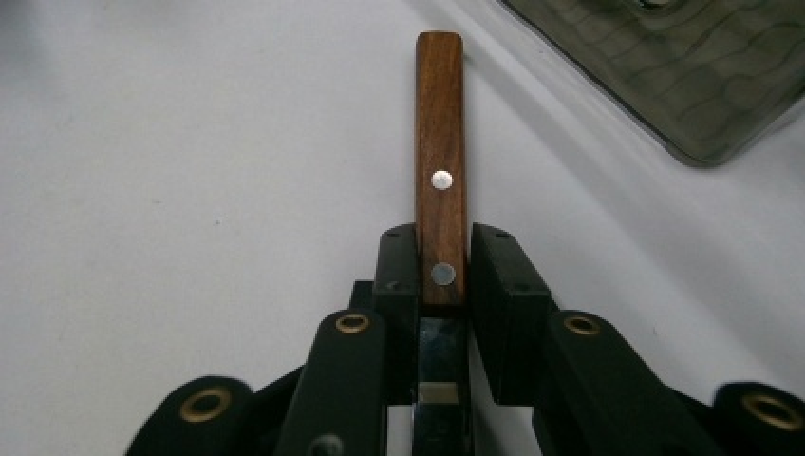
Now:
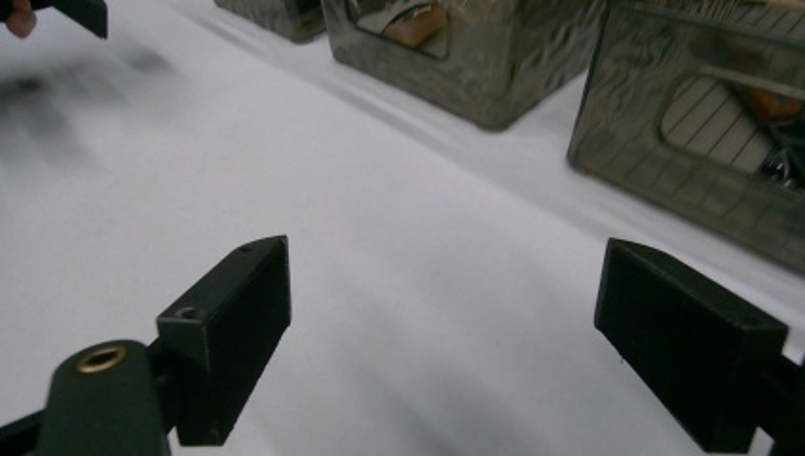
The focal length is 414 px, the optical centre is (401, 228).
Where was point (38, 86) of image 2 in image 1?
out of view
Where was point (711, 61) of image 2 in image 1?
moved
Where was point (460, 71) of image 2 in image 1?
[687, 45]
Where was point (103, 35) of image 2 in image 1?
out of view
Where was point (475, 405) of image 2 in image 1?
out of view
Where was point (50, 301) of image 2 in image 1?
out of view
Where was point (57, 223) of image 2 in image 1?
out of view
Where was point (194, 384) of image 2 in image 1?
on the gripper
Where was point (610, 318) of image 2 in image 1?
on the gripper
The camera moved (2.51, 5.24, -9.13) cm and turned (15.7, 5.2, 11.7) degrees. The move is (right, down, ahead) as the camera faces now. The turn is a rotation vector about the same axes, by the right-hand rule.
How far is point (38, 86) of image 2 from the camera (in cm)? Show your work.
Match in image 1: out of view, so can't triangulate
Depth by eye ≈ 31.4 cm
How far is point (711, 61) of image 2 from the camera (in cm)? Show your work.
Match in image 1: it moved, so can't triangulate
Depth by eye ≈ 13.4 cm
